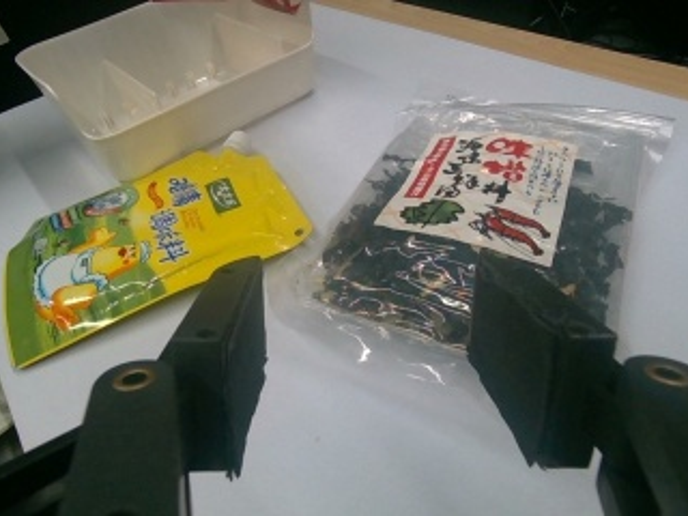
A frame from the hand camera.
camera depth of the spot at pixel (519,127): 33.6 cm
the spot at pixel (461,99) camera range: 40.3 cm
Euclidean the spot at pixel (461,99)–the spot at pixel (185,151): 23.9 cm
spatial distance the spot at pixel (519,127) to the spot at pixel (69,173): 38.6 cm
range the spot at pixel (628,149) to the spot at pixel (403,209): 16.2 cm
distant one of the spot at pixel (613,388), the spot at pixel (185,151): the spot at pixel (185,151)
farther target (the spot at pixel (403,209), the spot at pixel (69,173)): the spot at pixel (69,173)
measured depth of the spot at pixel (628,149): 31.6 cm
